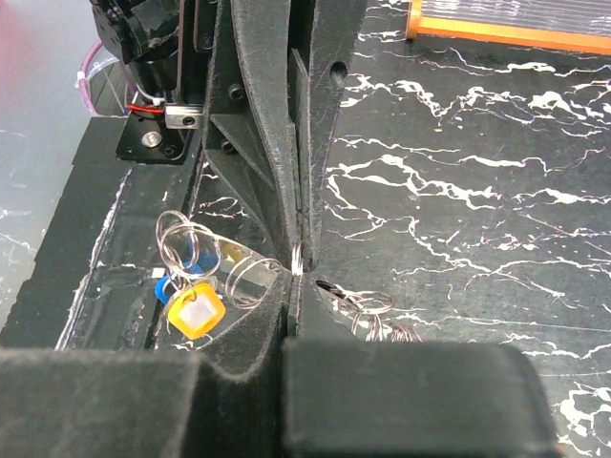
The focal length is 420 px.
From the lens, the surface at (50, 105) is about 18.1 inches away.
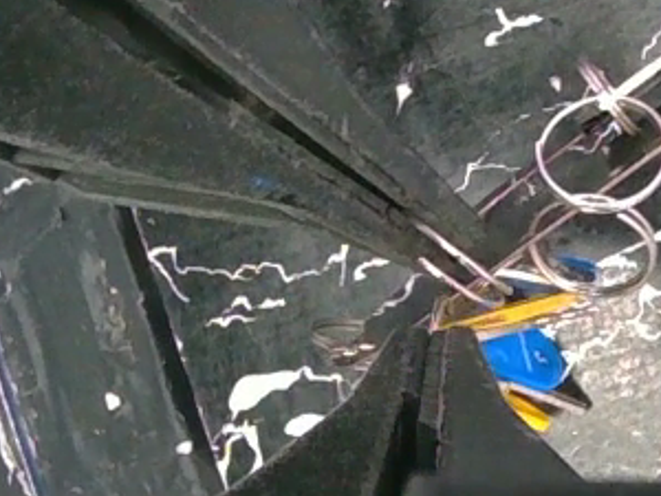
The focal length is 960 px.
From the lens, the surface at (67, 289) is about 12.8 inches away.
